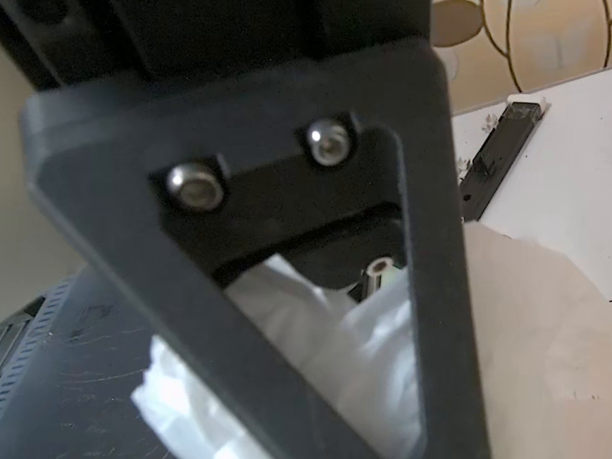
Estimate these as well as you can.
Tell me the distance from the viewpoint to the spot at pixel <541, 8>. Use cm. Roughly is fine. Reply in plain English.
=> The distance between the camera and the spot at pixel <541, 8> comes out to 61 cm.
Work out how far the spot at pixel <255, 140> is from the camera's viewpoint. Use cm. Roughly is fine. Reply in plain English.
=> From the lens, the spot at pixel <255, 140> is about 9 cm away.
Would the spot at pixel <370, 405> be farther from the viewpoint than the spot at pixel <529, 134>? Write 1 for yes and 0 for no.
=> 0
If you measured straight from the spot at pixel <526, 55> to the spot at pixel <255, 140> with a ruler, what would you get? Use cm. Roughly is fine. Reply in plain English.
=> Between the spot at pixel <526, 55> and the spot at pixel <255, 140>, the distance is 69 cm.
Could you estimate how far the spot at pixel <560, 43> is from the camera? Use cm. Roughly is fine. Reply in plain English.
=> The camera is separated from the spot at pixel <560, 43> by 63 cm.
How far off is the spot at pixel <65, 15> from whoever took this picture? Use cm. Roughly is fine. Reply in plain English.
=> Looking through the camera, the spot at pixel <65, 15> is about 9 cm away.
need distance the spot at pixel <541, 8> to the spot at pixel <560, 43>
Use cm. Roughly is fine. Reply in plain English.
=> In the real scene, the spot at pixel <541, 8> and the spot at pixel <560, 43> are separated by 6 cm, point to point.
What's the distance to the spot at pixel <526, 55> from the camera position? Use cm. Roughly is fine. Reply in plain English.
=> Along the camera's viewing axis, the spot at pixel <526, 55> is 65 cm out.
